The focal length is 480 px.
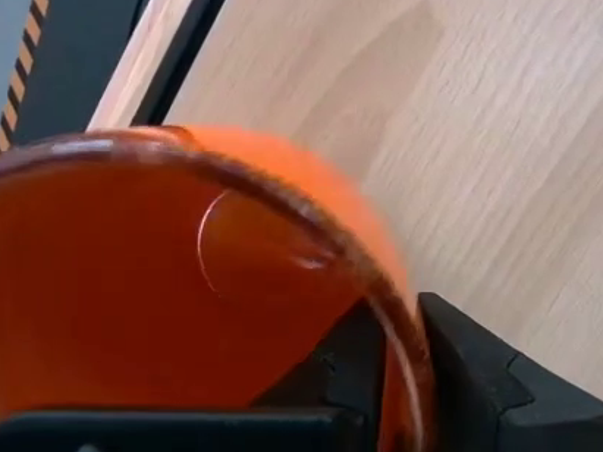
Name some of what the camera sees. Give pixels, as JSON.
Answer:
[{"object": "orange mug", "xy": [140, 301]}]

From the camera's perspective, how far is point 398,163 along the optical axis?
16.7cm

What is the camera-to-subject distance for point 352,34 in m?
0.165

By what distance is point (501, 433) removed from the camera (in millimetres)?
56

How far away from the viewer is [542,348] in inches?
6.52

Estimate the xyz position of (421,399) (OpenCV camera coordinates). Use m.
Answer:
(0.020, 0.028, 0.075)

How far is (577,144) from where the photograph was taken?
156mm

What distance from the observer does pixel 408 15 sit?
0.161 m

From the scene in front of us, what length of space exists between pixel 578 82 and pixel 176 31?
5.99 inches

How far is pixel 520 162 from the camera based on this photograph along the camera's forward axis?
16.0 cm

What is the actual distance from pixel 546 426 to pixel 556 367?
143 millimetres

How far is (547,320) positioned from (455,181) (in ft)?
0.204

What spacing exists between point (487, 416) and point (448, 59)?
133 mm

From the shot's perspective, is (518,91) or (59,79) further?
(59,79)

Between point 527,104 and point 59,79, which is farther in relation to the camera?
point 59,79

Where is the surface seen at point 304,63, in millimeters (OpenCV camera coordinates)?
(2, -57, 168)

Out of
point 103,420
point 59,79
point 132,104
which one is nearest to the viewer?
point 103,420

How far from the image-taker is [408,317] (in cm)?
7.5
